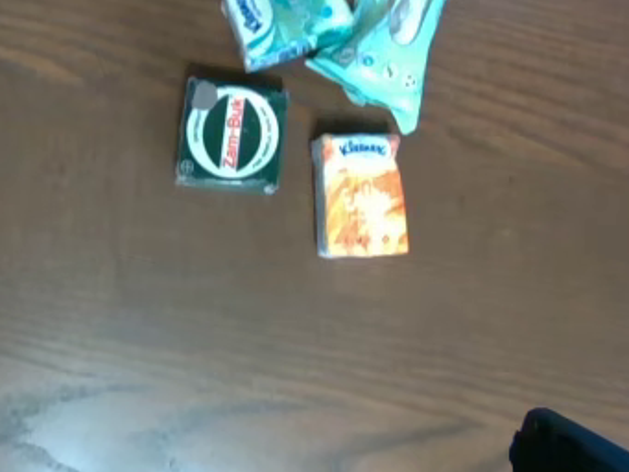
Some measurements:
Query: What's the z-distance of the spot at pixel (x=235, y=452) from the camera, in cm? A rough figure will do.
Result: Approximately 37 centimetres.
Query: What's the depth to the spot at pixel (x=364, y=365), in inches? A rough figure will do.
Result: 15 inches or so.
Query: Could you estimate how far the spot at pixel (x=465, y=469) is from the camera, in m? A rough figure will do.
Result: The depth is 0.41 metres.
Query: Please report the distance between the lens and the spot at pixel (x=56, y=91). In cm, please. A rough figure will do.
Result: 36 centimetres from the camera.
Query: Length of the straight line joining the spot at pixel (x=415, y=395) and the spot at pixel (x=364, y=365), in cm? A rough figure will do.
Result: About 4 centimetres.
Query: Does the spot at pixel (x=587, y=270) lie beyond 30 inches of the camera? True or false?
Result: False
